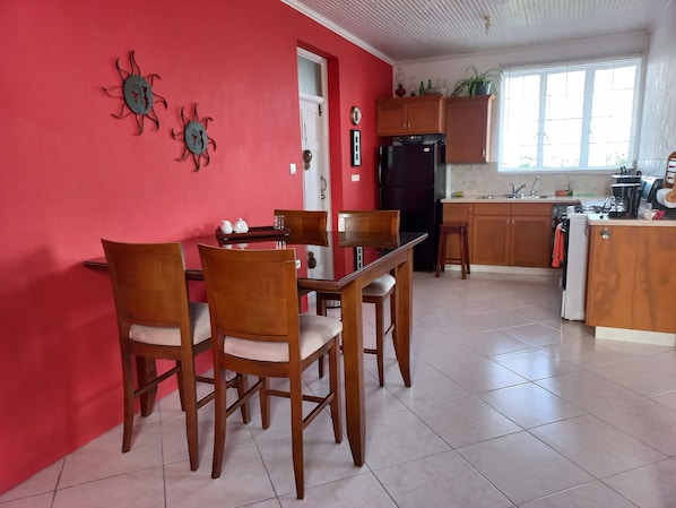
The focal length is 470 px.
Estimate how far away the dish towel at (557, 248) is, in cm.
410.2
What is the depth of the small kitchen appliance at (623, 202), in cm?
333.4
